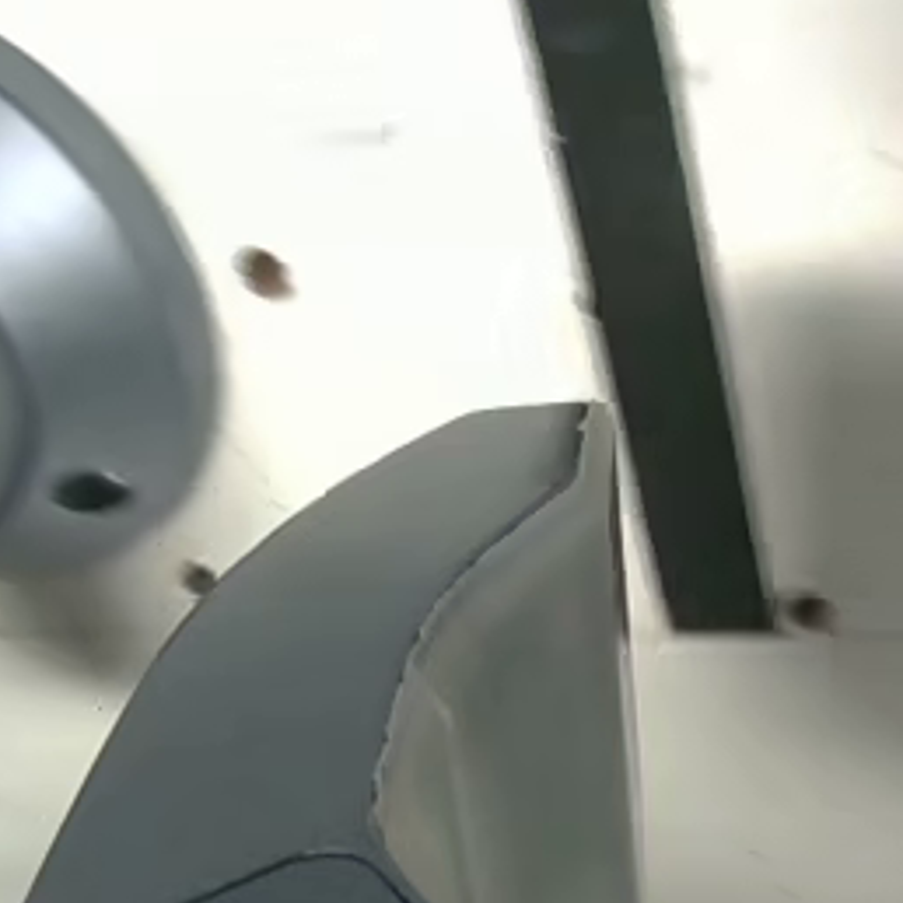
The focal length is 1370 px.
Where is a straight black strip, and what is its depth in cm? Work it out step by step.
Pixel: (610, 159)
Endpoints: (566, 178), (692, 149)
Size in pixels = sqrt((692 - 566)^2 + (178 - 149)^2) = 129 px
Real size ≈ 1.9 cm
Distance from the camera = focal length * real size / size in pixels = 1370 * 1.9 / 129 = 20.2 cm
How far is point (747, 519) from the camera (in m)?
0.22
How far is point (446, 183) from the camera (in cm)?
20.2
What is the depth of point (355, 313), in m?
0.22
